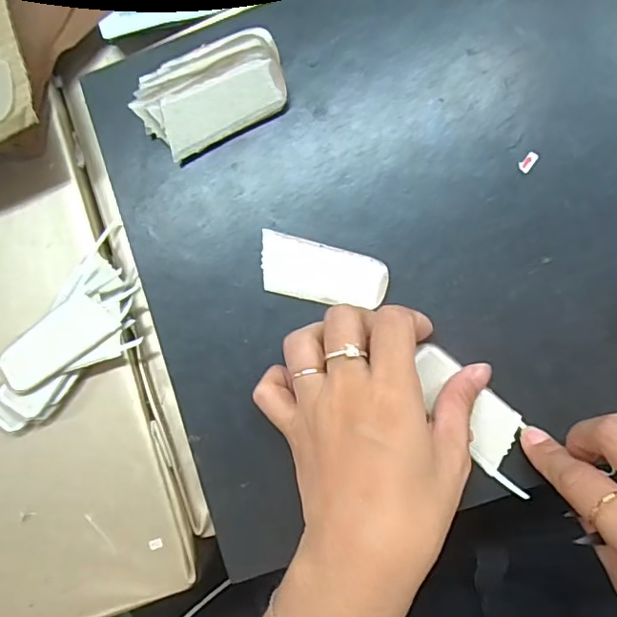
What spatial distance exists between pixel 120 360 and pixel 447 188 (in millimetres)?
215

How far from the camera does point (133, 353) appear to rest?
1.080ft

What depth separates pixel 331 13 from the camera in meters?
0.307

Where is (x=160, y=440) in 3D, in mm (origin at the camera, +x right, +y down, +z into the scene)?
(-88, 78, 323)

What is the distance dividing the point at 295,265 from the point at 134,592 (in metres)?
0.211

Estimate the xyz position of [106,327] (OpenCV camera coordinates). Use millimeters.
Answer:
(-116, 11, 310)

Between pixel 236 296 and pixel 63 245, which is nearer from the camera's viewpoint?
pixel 236 296

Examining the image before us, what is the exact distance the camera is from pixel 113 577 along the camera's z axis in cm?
31.8

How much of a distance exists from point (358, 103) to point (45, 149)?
0.197 metres

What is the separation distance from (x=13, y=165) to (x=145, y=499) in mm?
222

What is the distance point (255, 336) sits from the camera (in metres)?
0.302

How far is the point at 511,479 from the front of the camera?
28.0 centimetres

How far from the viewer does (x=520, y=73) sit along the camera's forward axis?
0.296 m

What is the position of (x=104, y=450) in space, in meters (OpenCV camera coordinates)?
(-0.122, 0.085, 0.325)

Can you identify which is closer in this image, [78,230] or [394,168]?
[394,168]

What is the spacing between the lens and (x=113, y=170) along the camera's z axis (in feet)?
1.033

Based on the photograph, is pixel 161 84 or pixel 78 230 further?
pixel 78 230

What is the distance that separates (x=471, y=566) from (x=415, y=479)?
0.542ft

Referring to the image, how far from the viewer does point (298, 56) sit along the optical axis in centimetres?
30.8

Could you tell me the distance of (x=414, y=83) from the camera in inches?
11.89
